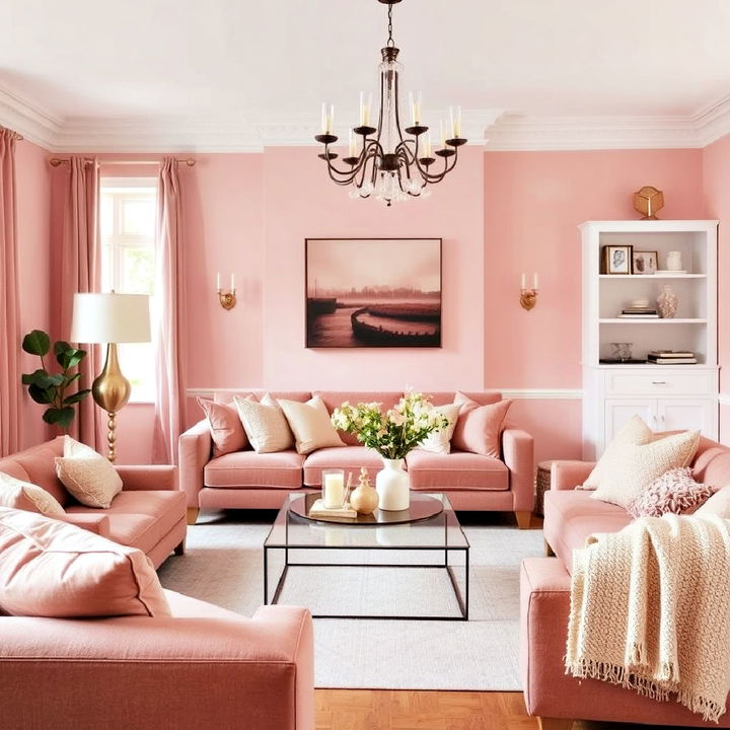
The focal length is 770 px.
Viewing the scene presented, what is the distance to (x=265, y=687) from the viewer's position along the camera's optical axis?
66.4 inches

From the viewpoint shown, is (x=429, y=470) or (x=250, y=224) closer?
(x=429, y=470)

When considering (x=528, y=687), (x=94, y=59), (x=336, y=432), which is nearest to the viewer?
(x=528, y=687)

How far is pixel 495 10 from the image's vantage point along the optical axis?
3814 millimetres

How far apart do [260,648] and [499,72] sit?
4.07 meters

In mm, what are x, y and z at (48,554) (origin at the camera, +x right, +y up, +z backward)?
(-766, -457, -1861)

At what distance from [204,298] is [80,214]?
1.12 metres

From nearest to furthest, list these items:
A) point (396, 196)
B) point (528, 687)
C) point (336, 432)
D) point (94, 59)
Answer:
point (528, 687), point (396, 196), point (94, 59), point (336, 432)

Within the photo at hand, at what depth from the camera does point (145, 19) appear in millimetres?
3951

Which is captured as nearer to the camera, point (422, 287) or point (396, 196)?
point (396, 196)

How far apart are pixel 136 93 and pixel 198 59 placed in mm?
920

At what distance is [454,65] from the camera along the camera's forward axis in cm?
466

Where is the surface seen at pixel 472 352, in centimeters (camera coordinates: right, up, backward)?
(83, 10, -593)

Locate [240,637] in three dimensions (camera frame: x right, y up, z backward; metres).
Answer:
(-0.28, -0.62, -1.76)

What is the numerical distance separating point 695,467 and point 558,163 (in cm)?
316

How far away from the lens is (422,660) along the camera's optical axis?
3.06 metres

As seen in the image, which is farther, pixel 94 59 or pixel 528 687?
pixel 94 59

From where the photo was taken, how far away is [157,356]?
6062mm

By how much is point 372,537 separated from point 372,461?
1.47m

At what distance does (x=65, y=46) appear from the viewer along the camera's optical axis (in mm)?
4332

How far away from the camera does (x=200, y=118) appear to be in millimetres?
5891

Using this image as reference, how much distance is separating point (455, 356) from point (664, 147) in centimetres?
231

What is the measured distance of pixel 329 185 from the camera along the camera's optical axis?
19.5ft
